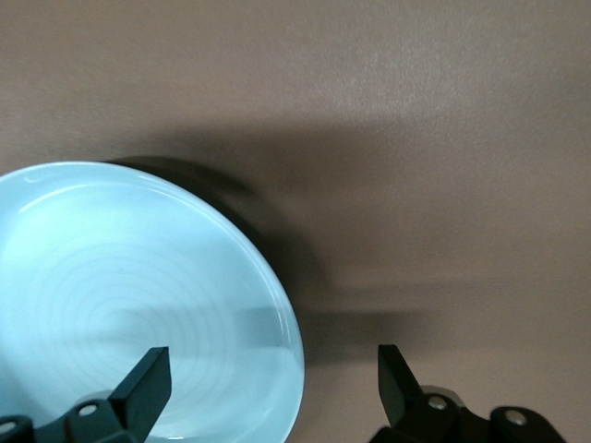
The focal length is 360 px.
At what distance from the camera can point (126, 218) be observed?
0.167 metres

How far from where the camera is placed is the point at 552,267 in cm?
15.7

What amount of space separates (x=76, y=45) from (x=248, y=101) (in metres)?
0.079

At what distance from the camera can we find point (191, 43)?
0.148 metres

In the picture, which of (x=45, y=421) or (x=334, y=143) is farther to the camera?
(x=45, y=421)

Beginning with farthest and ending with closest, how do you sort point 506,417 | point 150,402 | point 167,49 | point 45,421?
point 45,421, point 167,49, point 150,402, point 506,417

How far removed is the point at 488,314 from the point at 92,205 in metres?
0.191

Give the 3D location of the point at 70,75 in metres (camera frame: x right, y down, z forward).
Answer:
(-0.100, -0.065, 0.156)

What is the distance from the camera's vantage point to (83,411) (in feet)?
0.336

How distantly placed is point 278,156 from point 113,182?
7.6cm

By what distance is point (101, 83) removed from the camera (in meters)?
0.155

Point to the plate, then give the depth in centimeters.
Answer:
(120, 305), 18.0 centimeters

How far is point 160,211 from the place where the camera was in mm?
164

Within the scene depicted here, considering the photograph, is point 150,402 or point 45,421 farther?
point 45,421

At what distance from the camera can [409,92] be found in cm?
14.5

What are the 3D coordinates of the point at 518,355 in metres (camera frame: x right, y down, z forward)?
(0.105, 0.063, 0.169)

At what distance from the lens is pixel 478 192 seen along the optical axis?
15.2 centimetres

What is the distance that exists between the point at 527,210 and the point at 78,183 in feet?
0.656
